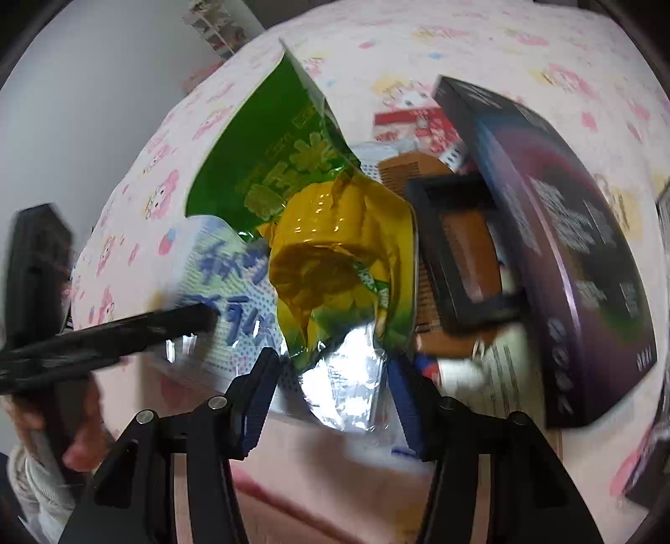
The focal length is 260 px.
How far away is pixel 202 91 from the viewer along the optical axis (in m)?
0.45

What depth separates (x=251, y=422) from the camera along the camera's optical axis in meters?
0.07

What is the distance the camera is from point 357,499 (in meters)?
0.10

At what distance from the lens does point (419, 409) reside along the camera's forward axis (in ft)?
0.23

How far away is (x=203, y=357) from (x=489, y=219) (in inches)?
7.34

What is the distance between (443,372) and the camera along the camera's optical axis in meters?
0.10

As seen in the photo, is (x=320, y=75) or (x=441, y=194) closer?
(x=441, y=194)

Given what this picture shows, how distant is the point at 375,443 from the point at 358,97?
0.26m

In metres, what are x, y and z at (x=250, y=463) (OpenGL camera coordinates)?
(-0.049, -0.107, -0.123)

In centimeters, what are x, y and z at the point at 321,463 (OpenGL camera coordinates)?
(-0.6, -9.2, -11.2)

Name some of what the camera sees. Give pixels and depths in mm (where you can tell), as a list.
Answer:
- dark purple box (565, 234)
- blanket (503, 42)
- red-and-white printed pack (415, 121): 159 mm

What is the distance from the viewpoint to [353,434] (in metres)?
0.11

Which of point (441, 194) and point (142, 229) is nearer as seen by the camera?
point (441, 194)

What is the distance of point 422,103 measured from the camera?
0.16m

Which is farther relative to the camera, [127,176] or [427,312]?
[127,176]

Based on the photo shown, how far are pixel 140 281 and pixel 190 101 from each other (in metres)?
0.55

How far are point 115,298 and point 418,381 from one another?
1.123 feet

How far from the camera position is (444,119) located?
150 mm
